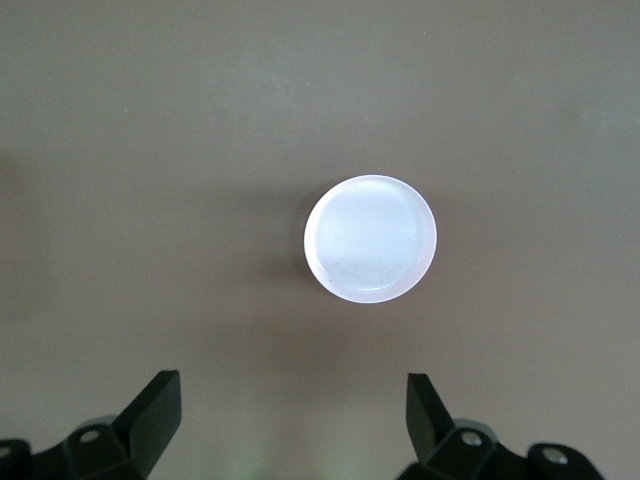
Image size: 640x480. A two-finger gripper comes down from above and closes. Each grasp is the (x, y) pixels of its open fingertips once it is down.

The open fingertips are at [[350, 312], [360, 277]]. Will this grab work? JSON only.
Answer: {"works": true}

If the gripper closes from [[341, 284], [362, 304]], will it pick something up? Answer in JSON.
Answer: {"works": false, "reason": "slips"}

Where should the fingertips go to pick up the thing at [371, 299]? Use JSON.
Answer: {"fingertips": [[345, 166], [348, 203]]}

